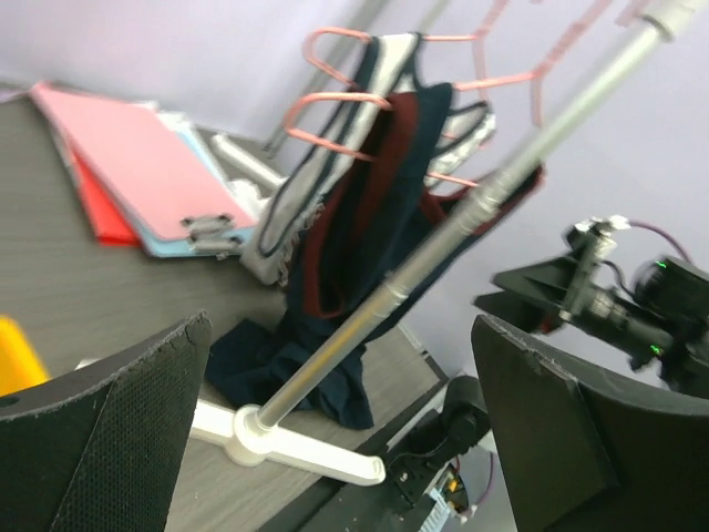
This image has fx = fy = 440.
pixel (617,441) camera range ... 7.2 centimetres
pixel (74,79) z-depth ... 70.0 centimetres
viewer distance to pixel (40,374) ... 33.2 centimetres
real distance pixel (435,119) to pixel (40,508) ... 29.6 centimetres
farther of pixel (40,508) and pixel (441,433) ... pixel (441,433)
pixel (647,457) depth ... 6.5 centimetres
